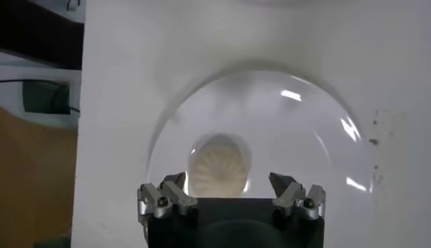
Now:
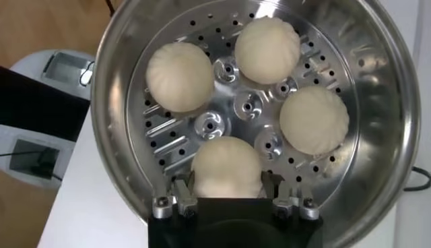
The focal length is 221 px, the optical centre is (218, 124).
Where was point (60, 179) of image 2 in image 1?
[78, 111]
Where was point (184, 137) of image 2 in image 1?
out of view
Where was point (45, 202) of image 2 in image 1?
[70, 147]
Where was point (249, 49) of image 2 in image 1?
out of view
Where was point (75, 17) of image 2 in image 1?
out of view
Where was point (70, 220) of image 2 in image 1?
[107, 57]
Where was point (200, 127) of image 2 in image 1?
out of view
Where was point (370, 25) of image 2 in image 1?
out of view
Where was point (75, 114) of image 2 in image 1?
[74, 37]
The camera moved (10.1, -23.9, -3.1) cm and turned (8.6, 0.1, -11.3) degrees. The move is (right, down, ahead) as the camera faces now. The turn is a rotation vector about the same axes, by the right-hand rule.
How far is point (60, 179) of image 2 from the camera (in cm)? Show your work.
Match in image 1: (78, 111)
Lens distortion: small
Corrected for the turn = (78, 111) rotated by (-8.6, -0.1, 11.3) degrees = (80, 117)
Disparity in y = 117 - 179 = -62 px
Pixels from centre = 117 - 124 = -7 px
Depth = (focal length * move down - pixels from centre * move ahead) / disparity = (221 * (-23.9) - (-7) * (-3.1)) / (-62) = (-5281.9 - 21.7) / (-62) = -5303.6 / (-62) = 85.5 cm
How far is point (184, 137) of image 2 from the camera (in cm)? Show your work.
Match in image 1: out of view, so can't triangulate
Estimated depth ~ 25.2 cm
